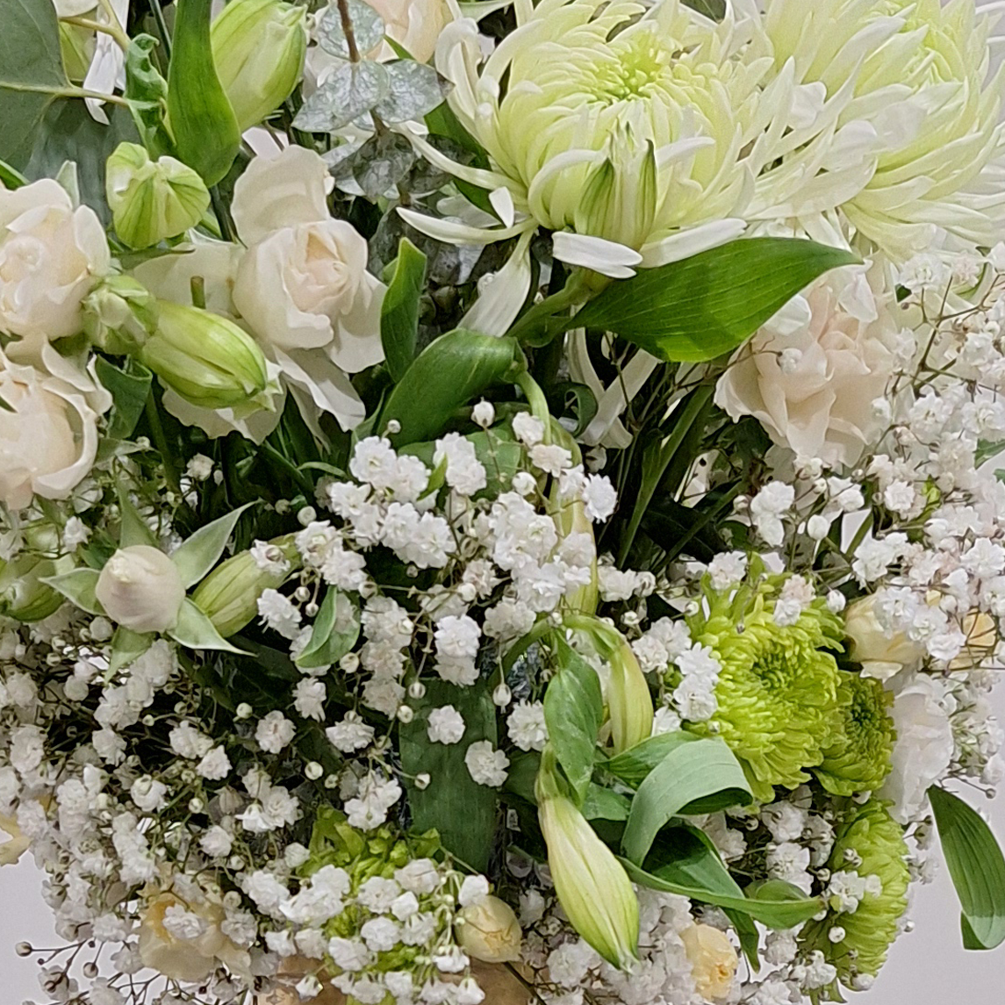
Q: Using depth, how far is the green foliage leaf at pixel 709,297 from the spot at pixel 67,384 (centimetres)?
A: roughly 18.8 centimetres
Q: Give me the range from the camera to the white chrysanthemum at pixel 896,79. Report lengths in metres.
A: 1.031 metres, roughly.
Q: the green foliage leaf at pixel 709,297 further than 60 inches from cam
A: no
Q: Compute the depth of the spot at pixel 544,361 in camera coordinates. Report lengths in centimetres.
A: 108.2 centimetres, roughly.
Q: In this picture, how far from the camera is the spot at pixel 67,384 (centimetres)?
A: Around 97.3 centimetres.
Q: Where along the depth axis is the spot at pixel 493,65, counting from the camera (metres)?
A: Depth: 1.027 metres.
